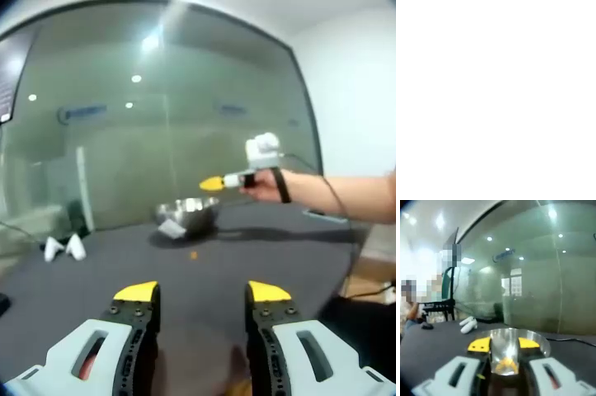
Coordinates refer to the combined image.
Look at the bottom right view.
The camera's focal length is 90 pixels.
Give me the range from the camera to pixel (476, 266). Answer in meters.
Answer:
The depth is 0.926 meters.
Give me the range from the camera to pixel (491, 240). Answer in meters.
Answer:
The depth is 0.731 meters.
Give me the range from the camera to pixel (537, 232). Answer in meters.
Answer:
The depth is 0.404 meters.
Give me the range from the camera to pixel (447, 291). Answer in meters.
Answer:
The depth is 0.784 meters.
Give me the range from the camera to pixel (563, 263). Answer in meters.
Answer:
The depth is 0.323 meters.
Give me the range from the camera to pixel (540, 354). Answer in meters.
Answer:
The depth is 0.061 meters.
